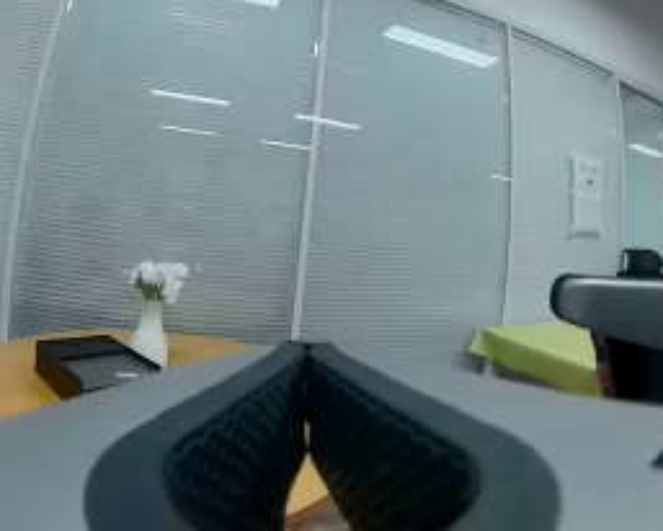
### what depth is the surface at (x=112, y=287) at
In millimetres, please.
1335 mm.

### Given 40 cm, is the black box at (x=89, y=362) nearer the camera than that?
No.

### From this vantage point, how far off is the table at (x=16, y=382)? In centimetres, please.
75.9 cm.

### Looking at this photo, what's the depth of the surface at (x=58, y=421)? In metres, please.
0.072 m.

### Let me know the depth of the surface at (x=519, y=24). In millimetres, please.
1858 mm.

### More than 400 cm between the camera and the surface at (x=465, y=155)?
No.

